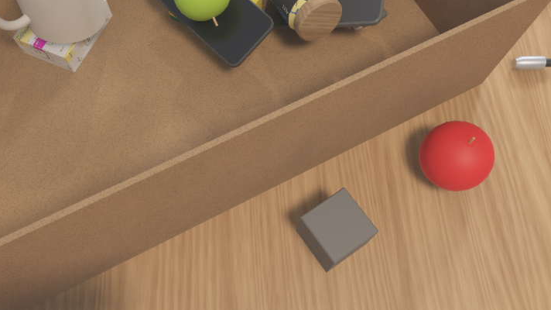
sensor-to-phone seen at 232,22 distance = 0.545 metres
Euclidean the mug seen at 50,5–the plug seen at 532,63 = 0.548 metres
the mug seen at 50,5 z distance from camera = 0.487 metres
camera-to-plug seen at 532,63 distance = 0.585 metres
distance camera to pixel 451,84 = 0.527 metres
